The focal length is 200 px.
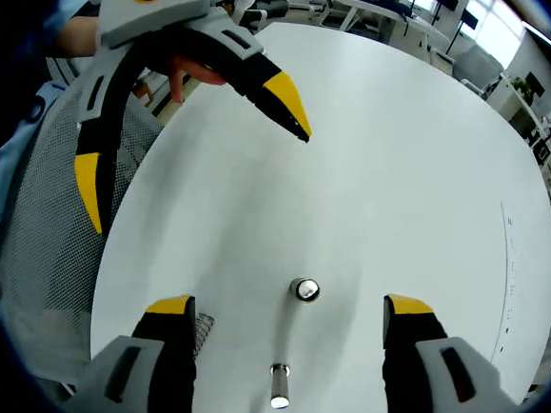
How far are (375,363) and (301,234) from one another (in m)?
0.151

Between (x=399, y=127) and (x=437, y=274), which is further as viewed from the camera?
(x=399, y=127)

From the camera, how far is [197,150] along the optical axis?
0.222m

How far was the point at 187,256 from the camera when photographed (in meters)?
0.176

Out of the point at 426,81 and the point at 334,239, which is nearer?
the point at 334,239

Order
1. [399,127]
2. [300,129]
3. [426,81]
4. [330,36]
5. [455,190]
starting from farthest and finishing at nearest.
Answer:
1. [330,36]
2. [426,81]
3. [399,127]
4. [455,190]
5. [300,129]

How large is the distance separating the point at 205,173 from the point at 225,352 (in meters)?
0.182

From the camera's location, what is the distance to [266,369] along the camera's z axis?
0.442 feet

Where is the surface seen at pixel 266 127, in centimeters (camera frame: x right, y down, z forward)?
(-1.1, -9.5, 23.1)

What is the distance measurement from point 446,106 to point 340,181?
355mm

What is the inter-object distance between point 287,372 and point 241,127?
0.267m

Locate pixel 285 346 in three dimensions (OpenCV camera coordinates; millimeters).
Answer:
(7, 122, 143)

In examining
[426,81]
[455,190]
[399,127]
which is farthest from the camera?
[426,81]

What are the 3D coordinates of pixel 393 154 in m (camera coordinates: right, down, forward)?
(0.147, -0.066, 0.215)

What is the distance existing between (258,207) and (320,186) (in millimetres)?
66

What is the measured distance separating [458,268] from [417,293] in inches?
2.94

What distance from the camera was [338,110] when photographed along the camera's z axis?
24.3cm

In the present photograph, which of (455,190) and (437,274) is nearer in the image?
(437,274)

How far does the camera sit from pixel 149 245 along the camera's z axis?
0.591ft

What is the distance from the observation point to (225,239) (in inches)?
7.16

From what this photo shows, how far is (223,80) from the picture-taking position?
0.127 metres

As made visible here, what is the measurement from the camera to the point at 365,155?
214 mm

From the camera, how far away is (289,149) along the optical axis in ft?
0.714
